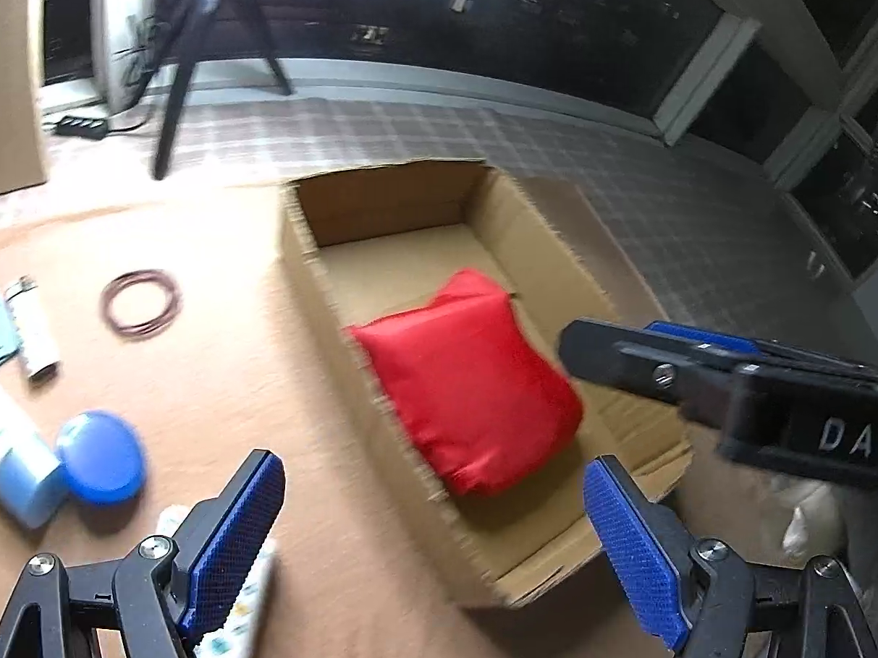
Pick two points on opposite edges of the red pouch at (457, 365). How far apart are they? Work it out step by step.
Actual size ≈ 10.6 cm
Endpoints: (418, 308), (531, 472)
Size in the image = √((531 − 418)² + (472 − 308)²) = 199 px
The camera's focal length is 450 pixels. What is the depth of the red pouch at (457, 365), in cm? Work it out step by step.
Distance = focal length × actual size ÷ size in the image = 450 × 10.6 ÷ 199 = 24.0 cm
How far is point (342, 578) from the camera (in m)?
0.198
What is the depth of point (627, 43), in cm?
55.5
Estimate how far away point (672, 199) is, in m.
0.583
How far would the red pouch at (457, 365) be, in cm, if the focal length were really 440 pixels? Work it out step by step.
Distance = focal length × actual size ÷ size in the image = 440 × 10.6 ÷ 199 = 23.4 cm
